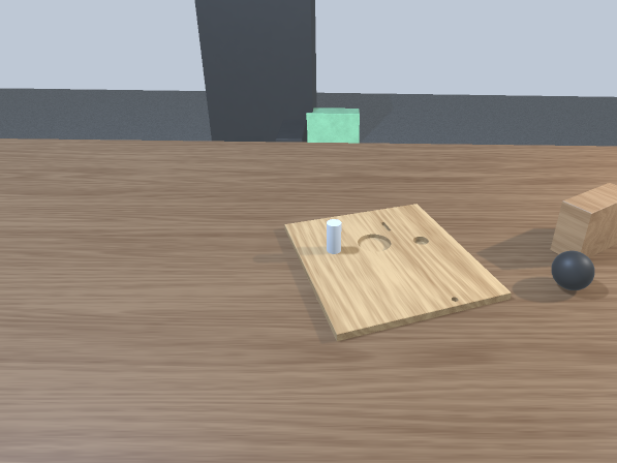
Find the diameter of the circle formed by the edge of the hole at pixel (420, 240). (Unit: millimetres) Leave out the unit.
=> 19
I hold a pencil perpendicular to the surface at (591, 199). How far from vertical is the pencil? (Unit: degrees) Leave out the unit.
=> 0
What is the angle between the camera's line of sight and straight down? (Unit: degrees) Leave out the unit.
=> 59
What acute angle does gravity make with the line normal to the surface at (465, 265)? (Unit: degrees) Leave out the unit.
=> 0
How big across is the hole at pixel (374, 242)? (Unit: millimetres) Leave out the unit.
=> 41
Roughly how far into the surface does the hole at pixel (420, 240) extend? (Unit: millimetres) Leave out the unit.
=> 7
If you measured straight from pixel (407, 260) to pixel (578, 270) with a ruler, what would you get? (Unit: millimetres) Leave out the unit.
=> 179
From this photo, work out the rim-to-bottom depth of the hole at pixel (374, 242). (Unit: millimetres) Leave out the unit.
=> 5
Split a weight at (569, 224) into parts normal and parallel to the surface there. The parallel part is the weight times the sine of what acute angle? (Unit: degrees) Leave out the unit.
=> 90
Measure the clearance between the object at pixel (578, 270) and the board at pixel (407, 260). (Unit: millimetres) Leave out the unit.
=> 55
